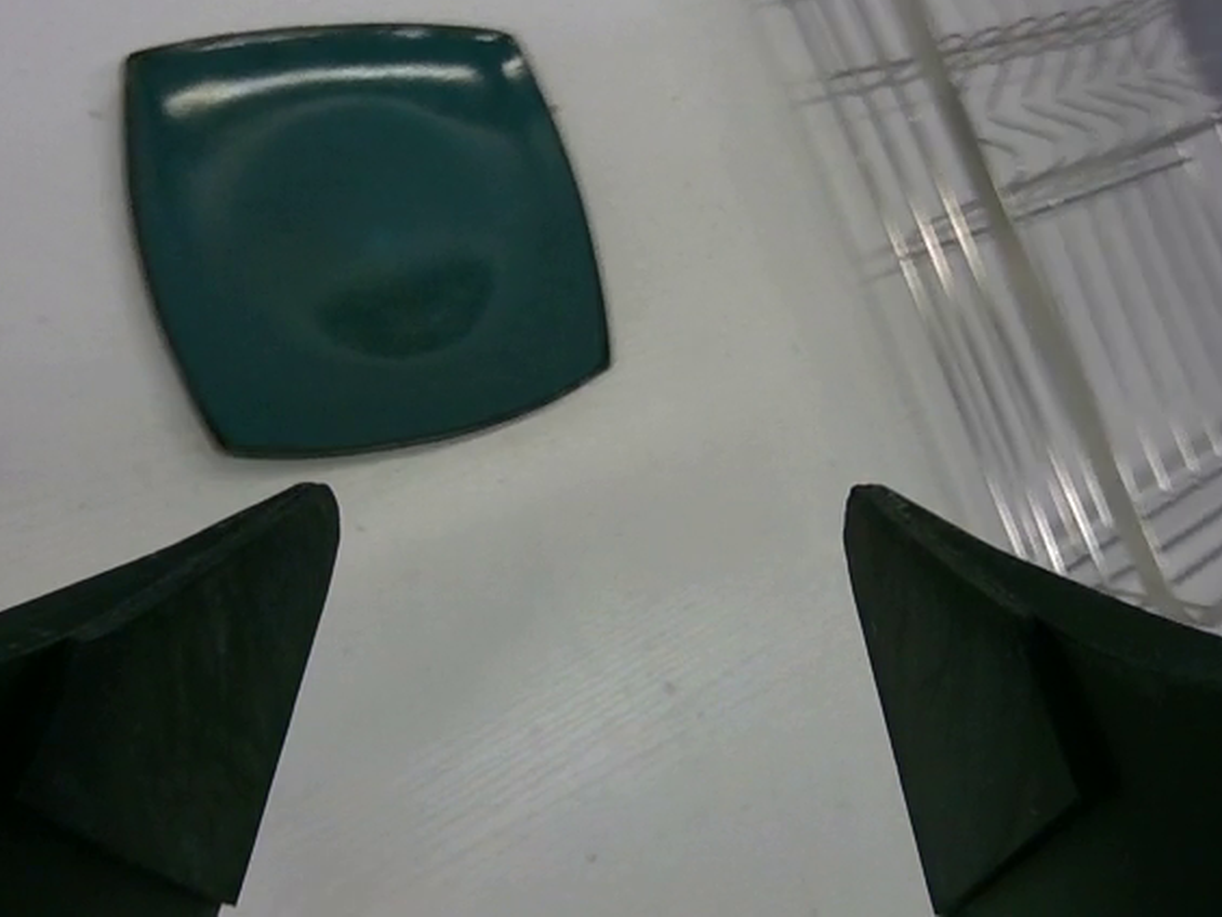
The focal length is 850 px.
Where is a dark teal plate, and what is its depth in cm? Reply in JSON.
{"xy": [366, 247], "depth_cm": 35.0}
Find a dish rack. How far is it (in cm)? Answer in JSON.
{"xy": [1043, 161], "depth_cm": 59.3}
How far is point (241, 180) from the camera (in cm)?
33.2
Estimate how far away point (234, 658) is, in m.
0.111
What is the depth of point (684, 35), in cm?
47.4
